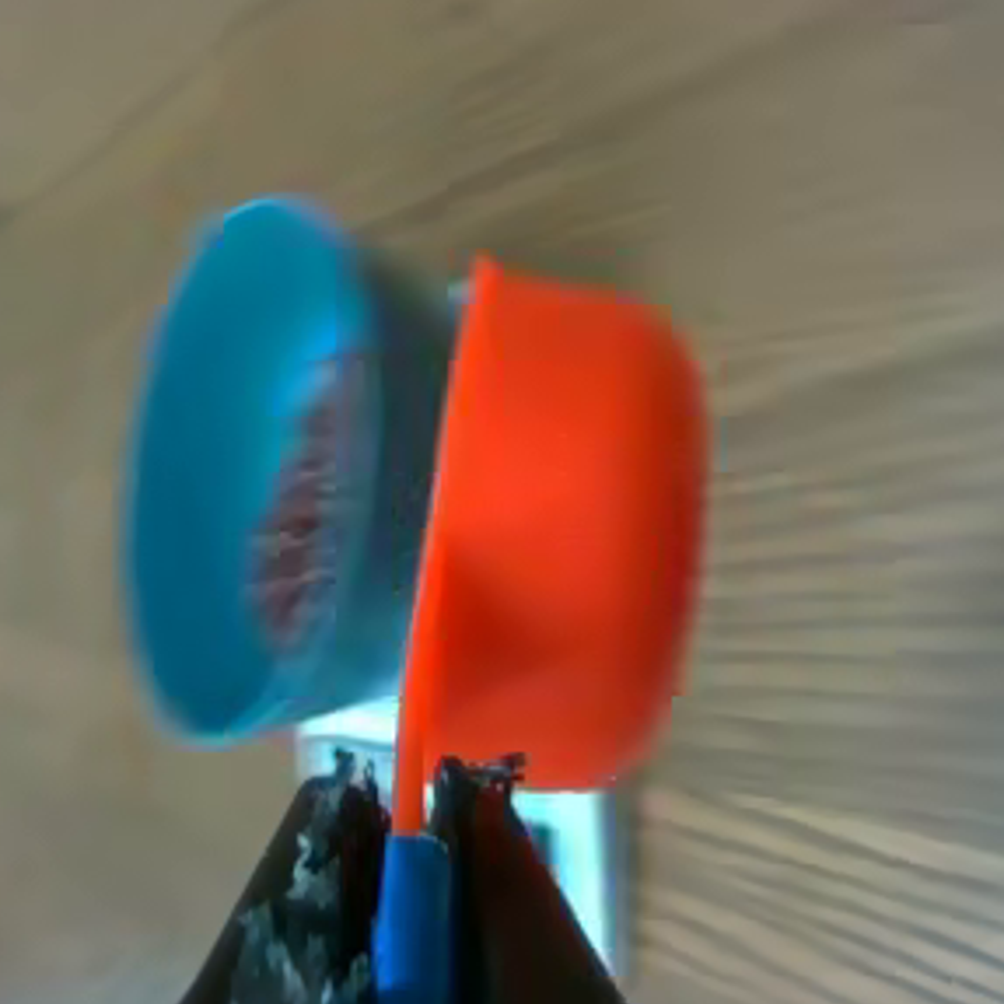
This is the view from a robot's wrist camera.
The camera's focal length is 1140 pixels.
The blue bowl and the orange scoop: which of them is farther from the lens? -> blue bowl
What is the length of the orange scoop at its widest or tallest, whichever is longer? Measure in centimetres. Digits only. -> 5.4
